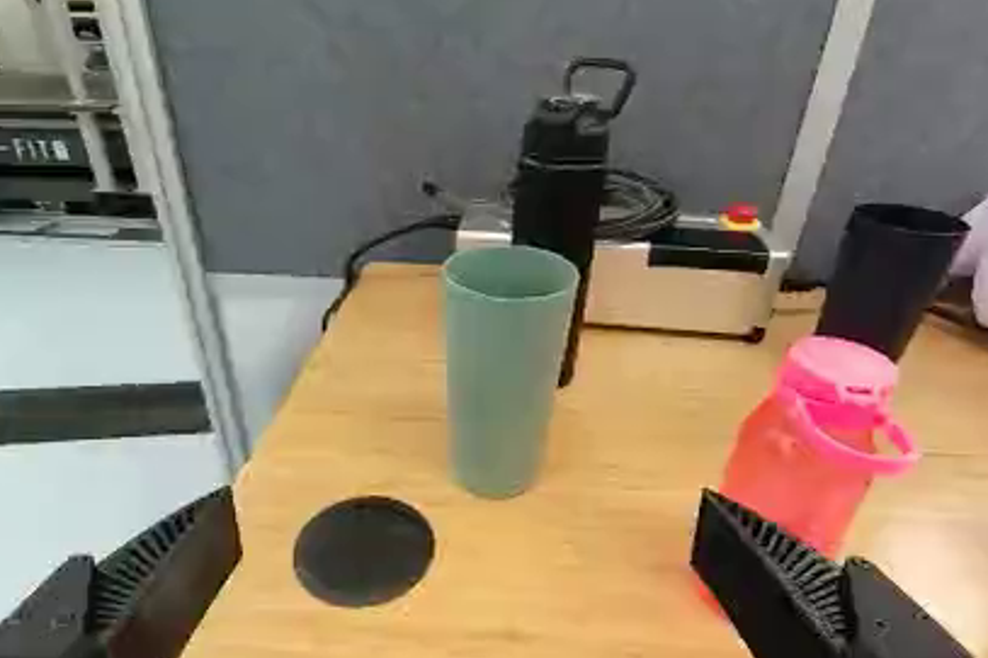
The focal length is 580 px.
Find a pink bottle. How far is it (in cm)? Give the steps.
Pixel: (807, 460)
Edge pixels: (763, 399), (889, 477)
Size in the image = sqrt((889 - 763)**2 + (477 - 399)**2) = 148 px
Real size ~ 6.7 cm
Depth = focal length * real size / size in the image = 580 * 6.7 / 148 = 26.3 cm
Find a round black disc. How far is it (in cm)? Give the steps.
Pixel: (367, 552)
Edge pixels: (294, 552), (433, 552)
Size in the image = 433 - 294 = 139 px
Real size ~ 9.1 cm
Depth = focal length * real size / size in the image = 580 * 9.1 / 139 = 38.0 cm
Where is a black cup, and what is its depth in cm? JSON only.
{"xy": [889, 275], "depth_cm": 48.6}
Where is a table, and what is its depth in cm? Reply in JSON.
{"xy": [581, 634], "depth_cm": 33.9}
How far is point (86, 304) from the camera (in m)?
2.160
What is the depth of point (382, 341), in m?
0.622
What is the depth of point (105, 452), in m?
1.476
